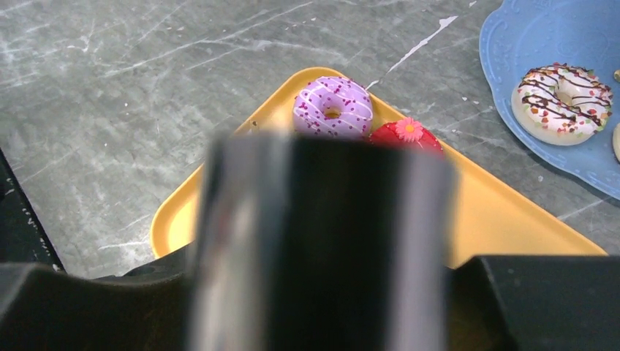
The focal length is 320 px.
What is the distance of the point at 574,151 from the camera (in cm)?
26.1

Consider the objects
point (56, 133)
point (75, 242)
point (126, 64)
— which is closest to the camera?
point (75, 242)

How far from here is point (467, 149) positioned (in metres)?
0.275

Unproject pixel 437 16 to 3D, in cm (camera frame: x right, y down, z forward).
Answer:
(12.6, -16.3, 32.6)

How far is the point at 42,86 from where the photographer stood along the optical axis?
1.076 feet

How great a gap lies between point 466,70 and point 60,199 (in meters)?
0.395

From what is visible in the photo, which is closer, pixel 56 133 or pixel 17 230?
pixel 17 230

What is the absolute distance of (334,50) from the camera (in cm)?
31.9

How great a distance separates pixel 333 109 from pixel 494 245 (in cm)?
16.7

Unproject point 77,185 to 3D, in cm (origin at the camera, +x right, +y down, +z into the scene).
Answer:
(-21.8, 1.0, 28.7)

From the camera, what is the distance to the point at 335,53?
0.318 m

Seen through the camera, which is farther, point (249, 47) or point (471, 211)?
point (249, 47)

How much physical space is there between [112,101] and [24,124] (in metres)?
0.090

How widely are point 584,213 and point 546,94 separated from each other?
0.328 feet

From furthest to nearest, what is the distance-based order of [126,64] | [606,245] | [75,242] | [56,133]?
1. [126,64]
2. [56,133]
3. [75,242]
4. [606,245]

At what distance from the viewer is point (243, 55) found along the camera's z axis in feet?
1.065

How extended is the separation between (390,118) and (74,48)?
346mm

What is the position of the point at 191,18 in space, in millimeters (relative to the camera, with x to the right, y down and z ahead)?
(-136, -171, 346)

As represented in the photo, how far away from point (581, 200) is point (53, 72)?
51.7 centimetres

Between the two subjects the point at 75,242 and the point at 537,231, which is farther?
the point at 75,242

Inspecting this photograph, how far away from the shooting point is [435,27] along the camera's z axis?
0.321 m

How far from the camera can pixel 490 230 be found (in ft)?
0.810

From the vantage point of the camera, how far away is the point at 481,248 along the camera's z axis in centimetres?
24.3
